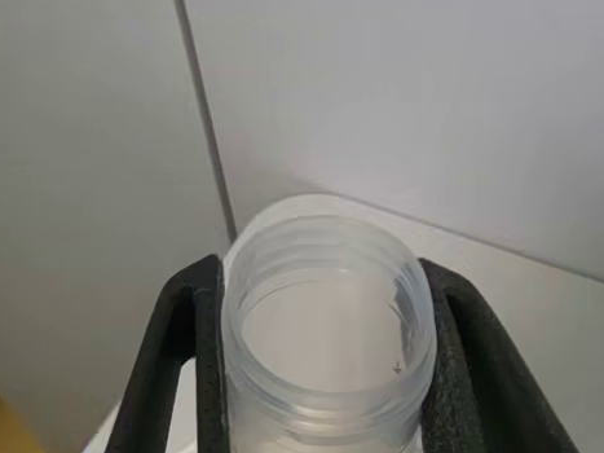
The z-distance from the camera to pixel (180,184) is 16.0 in.
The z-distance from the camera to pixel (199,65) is 12.9 in.
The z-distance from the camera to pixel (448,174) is 11.9 in.
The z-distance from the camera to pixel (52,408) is 35.3 in.
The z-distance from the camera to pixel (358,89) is 11.6 in.
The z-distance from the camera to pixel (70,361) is 28.8 in.
